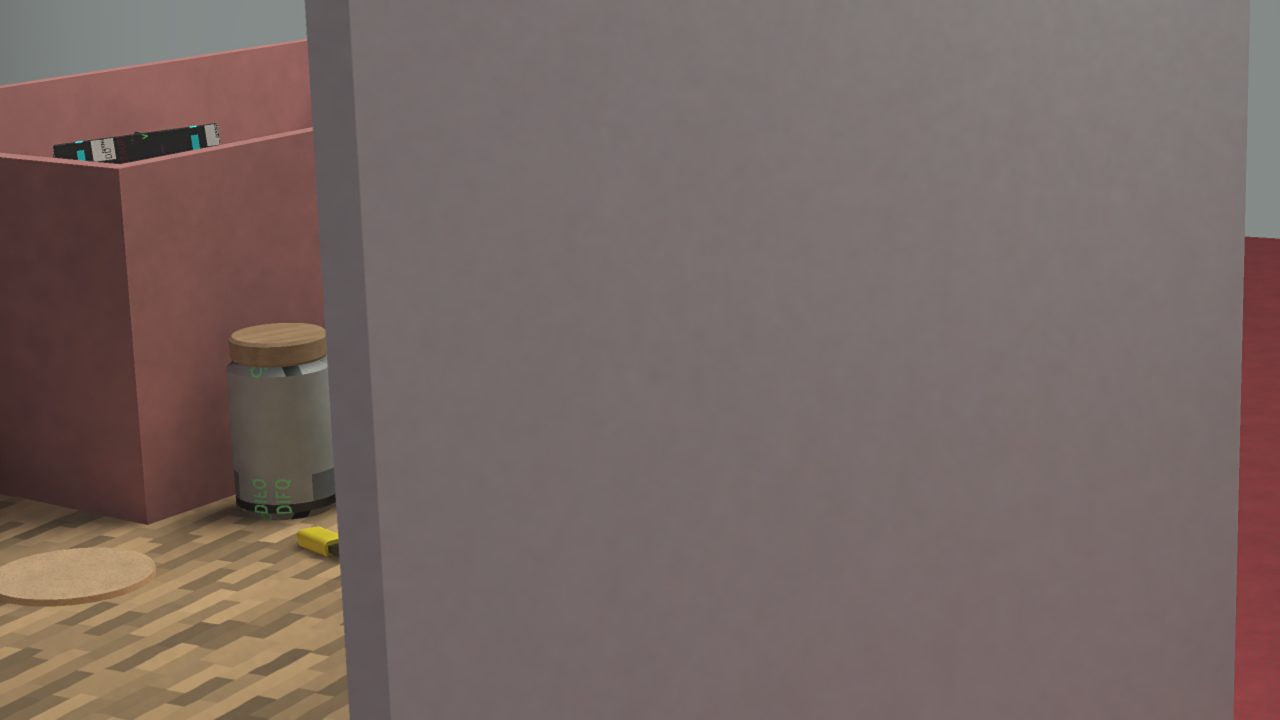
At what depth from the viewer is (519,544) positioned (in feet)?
3.54

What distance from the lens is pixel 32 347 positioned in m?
1.57

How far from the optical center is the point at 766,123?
1.26m

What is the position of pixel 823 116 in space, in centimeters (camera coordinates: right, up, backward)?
(9.6, 12.7, -131.7)

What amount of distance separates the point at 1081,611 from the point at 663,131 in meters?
0.73

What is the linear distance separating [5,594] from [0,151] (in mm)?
592

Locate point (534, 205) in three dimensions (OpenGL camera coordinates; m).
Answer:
(-0.044, 0.065, -1.065)

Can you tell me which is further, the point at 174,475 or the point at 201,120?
the point at 201,120

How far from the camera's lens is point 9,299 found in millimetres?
1578

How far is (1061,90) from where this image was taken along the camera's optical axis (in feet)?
5.39

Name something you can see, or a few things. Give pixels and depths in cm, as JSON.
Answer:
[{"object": "coaster", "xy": [74, 576], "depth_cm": 143.6}, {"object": "USB stick", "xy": [319, 541], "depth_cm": 146.9}]

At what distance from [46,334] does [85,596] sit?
22.7 centimetres

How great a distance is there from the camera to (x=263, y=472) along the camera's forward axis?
5.031 ft

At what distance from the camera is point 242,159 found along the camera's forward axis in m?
1.57

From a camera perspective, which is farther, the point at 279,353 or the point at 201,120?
the point at 201,120

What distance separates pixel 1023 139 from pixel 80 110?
0.78 meters

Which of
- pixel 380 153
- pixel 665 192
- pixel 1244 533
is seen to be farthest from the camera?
pixel 1244 533

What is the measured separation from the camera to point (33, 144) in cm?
193.4
